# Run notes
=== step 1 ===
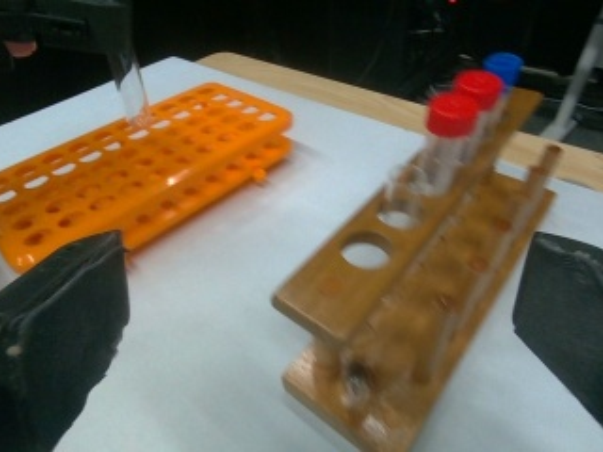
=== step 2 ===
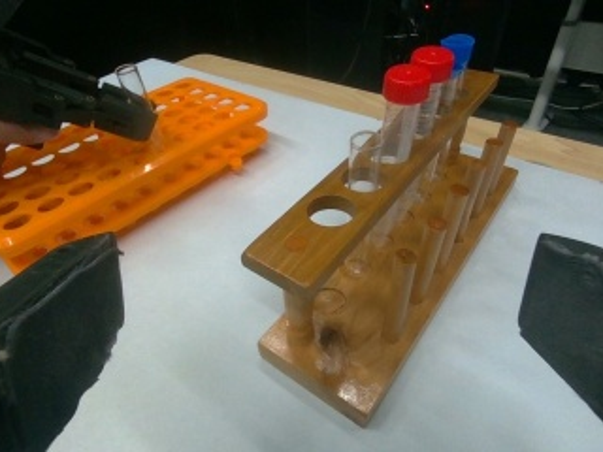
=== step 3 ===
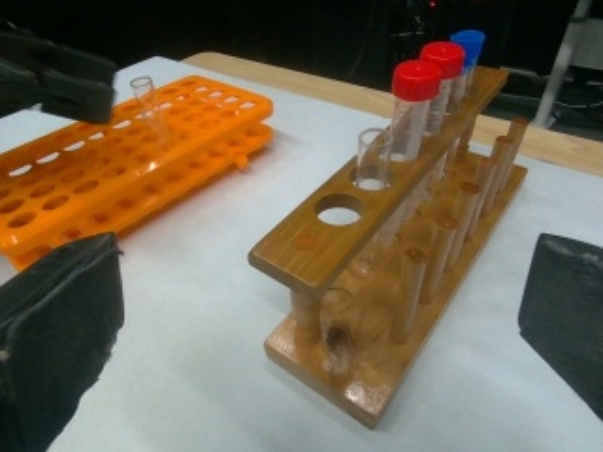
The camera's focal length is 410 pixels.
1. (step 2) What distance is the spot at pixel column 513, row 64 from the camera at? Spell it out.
one thousand nine hundred sixty-seven millimetres
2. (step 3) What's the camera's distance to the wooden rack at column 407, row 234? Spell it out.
two hundred seventy-six millimetres
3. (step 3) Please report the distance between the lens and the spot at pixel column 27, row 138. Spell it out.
four hundred forty-four millimetres
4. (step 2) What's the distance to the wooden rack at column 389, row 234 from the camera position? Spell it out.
two hundred seventy-five millimetres
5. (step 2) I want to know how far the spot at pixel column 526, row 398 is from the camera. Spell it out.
two hundred eight millimetres
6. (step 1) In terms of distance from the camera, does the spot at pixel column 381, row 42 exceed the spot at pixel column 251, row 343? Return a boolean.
true
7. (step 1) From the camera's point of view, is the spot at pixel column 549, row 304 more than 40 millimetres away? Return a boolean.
true
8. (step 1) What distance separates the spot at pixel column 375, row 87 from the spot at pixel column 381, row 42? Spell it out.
one hundred eighty-six millimetres
